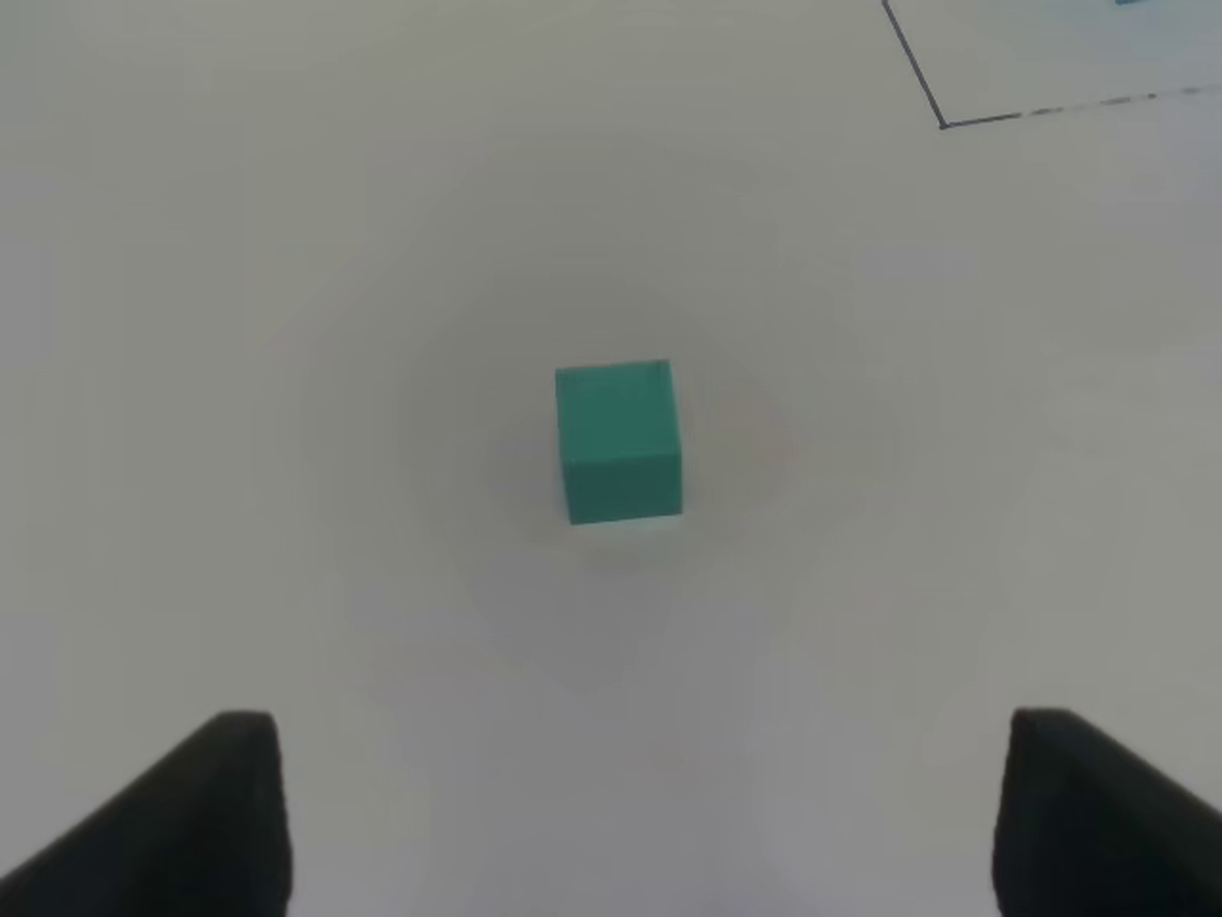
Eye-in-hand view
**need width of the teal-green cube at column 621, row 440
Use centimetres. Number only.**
4.0

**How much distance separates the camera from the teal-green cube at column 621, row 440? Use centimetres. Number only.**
38.2

